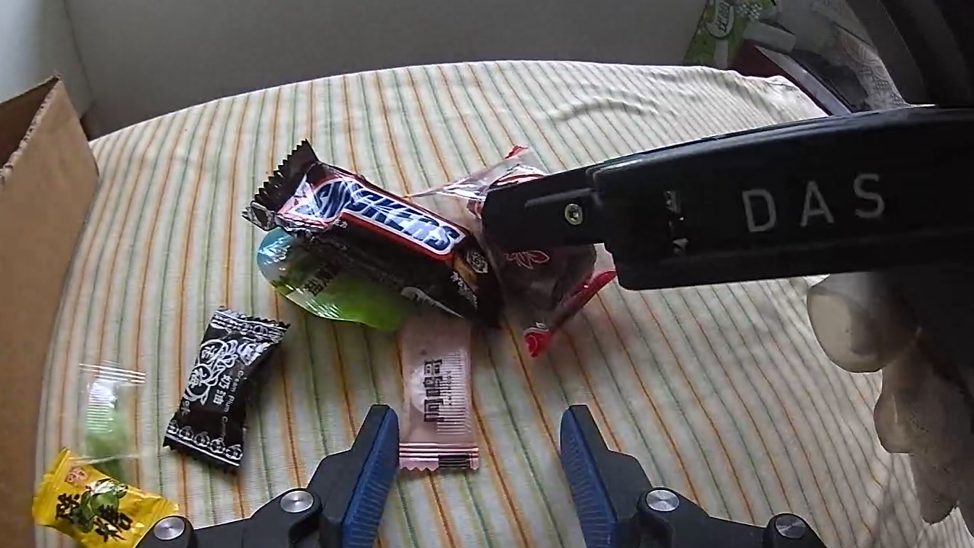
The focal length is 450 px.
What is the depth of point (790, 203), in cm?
4.8
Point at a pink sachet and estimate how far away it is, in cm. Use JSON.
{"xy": [437, 439], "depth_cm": 12.2}
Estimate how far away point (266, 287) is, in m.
0.143
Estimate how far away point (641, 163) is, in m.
0.059
